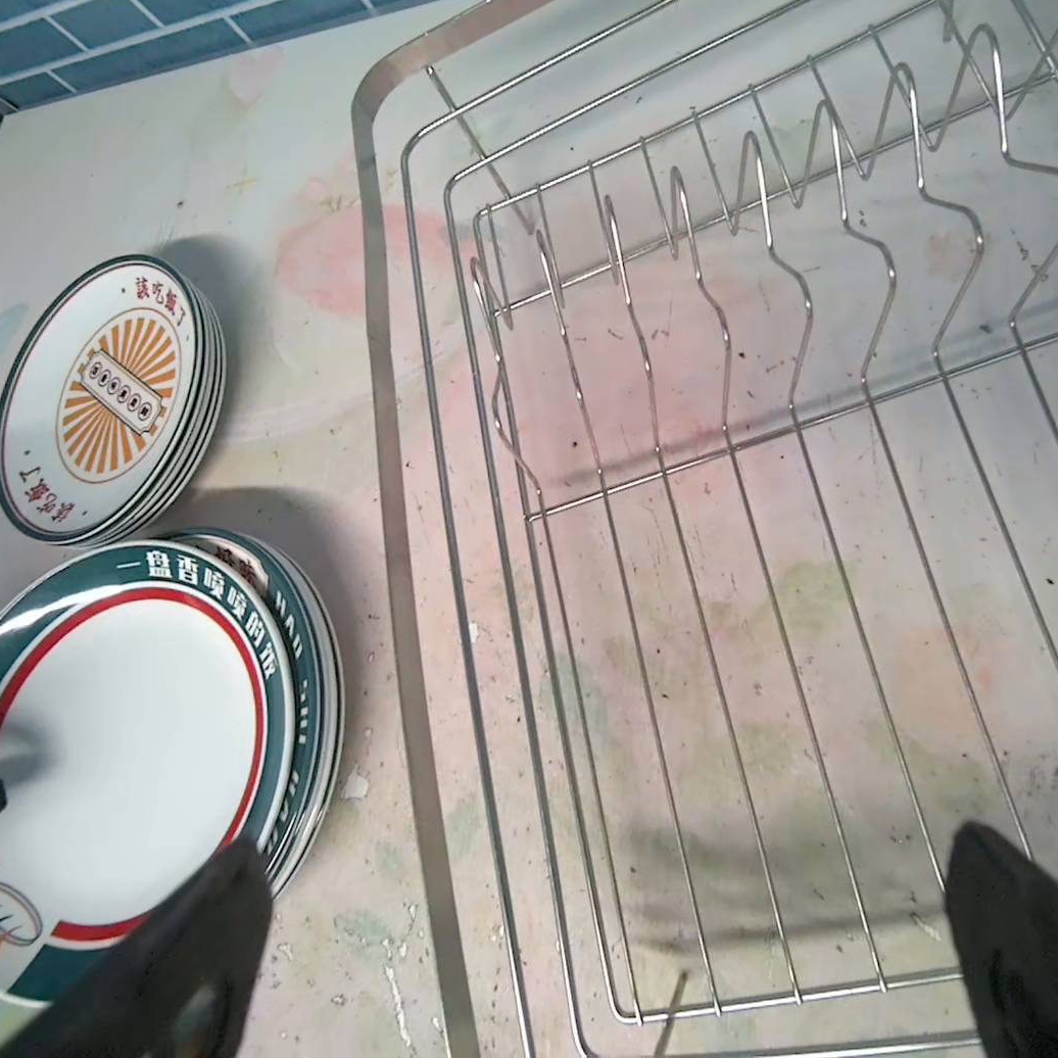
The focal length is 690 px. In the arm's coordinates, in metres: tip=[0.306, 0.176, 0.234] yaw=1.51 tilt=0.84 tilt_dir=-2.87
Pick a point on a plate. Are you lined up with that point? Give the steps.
Plate: at (124, 698)
Spot straight below the gripper: (775, 763)
Error right in the picture ≈ -0.355 m
Error up in the picture ≈ 0.029 m
Picture right, in the arm's axes = (cos(yaw), sin(yaw)) = (cos(1.51), sin(1.51)) = (0.061, 0.998)
Picture up, in the arm's axes = (-sin(yaw), cos(yaw)) = (-0.998, 0.061)
Move = error right × picture right + error up × picture up = -0.355 × (0.061, 0.998) + 0.029 × (-0.998, 0.061) = (-0.051, -0.353) m
Goal = tip + move = (0.306, 0.176) + (-0.051, -0.353) = (0.255, -0.177) m
Distance to move = √((-0.051)² + (-0.353)²) = 0.357 m
Lined up (within 0.02 m)? 0.357 ≥ 0.02, so no
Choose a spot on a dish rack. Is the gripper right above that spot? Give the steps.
Dish rack: at (933, 430)
Spot straight below the gripper: (775, 763)
Error right in the picture ≈ 0.080 m
Error up in the picture ≈ 0.129 m
Picture right, in the arm's axes = (cos(yaw), sin(yaw)) = (cos(1.51), sin(1.51)) = (0.061, 0.998)
Picture up, in the arm's axes = (-sin(yaw), cos(yaw)) = (-0.998, 0.061)
Move = error right × picture right + error up × picture up = 0.080 × (0.061, 0.998) + 0.129 × (-0.998, 0.061) = (-0.124, 0.088) m
Goal = tip + move = (0.306, 0.176) + (-0.124, 0.088) = (0.182, 0.264) m
Distance to move = √((-0.124)² + 0.088²) = 0.152 m
Lined up (within 0.02 m)? 0.152 ≥ 0.02, so no
